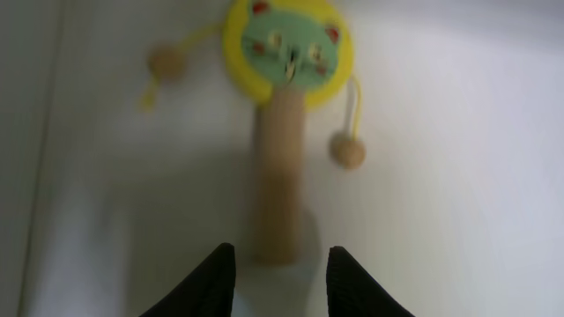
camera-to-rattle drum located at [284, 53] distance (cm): 13.1
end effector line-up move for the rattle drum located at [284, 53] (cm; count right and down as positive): +0.0, -5.5
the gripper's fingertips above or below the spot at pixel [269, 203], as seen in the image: below
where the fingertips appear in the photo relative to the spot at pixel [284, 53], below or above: below
